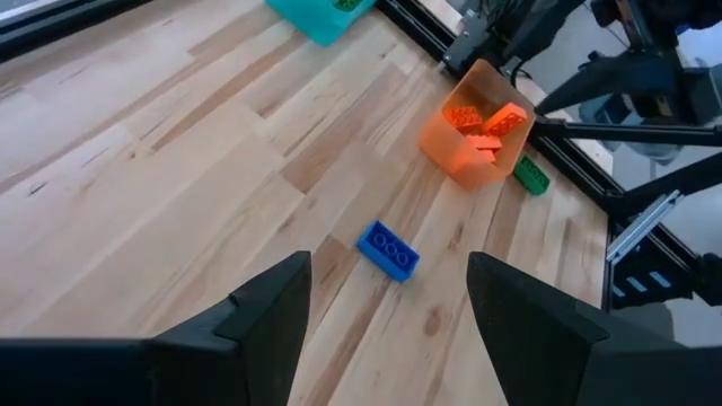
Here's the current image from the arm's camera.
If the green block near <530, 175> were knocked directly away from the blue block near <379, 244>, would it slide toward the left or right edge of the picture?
right
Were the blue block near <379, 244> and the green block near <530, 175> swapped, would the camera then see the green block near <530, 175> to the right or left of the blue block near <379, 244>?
left
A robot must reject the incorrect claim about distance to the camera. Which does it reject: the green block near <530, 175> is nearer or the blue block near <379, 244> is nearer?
the green block is nearer
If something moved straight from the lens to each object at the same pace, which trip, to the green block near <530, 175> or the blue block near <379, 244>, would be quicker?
the blue block
